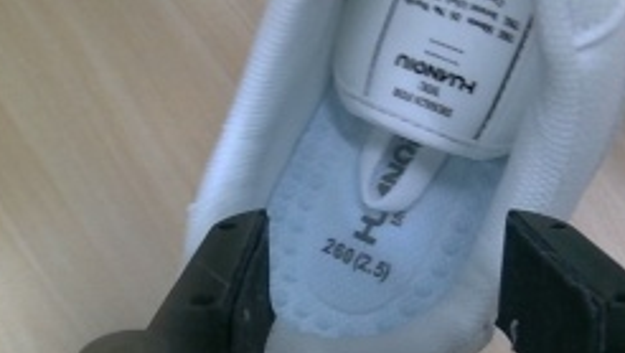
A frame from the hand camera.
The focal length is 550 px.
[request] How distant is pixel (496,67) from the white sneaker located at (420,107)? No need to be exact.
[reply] 2 centimetres
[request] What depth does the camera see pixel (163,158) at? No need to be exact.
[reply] 22 centimetres
